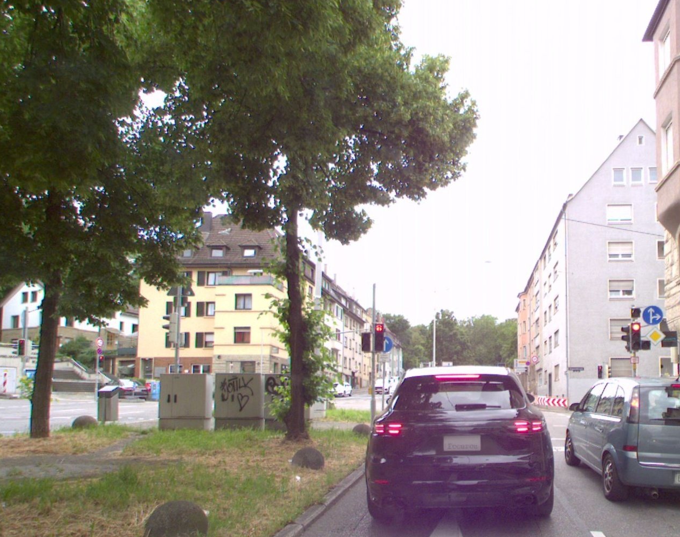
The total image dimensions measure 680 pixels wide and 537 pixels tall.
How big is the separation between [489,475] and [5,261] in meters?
9.27

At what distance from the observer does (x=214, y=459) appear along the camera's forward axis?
8.29 m

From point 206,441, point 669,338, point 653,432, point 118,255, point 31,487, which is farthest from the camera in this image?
point 669,338

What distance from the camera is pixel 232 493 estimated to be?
6.10 metres

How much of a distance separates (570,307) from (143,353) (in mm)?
40924

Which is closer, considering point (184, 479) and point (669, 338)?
point (184, 479)

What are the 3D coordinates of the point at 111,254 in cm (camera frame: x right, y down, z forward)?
(-376, -13, 1029)

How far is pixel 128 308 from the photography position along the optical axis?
1085 cm

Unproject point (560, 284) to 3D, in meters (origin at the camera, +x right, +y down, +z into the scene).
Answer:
(16.66, 0.96, 37.70)

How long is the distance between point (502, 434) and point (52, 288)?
31.4ft

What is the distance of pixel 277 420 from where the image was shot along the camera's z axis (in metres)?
12.8

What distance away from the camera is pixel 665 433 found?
5264 mm

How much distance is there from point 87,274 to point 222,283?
1649 inches

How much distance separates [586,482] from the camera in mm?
6315

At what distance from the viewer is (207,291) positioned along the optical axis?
182ft

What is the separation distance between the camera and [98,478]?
681 centimetres

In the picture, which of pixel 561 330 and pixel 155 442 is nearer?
pixel 155 442

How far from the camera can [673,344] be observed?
1455 centimetres

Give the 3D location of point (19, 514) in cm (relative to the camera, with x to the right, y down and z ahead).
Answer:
(-277, 217, 503)

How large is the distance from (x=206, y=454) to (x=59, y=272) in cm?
494

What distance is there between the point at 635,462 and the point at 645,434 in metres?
0.35

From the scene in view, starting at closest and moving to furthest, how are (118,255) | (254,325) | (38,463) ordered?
1. (38,463)
2. (118,255)
3. (254,325)

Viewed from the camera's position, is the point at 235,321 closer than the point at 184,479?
No
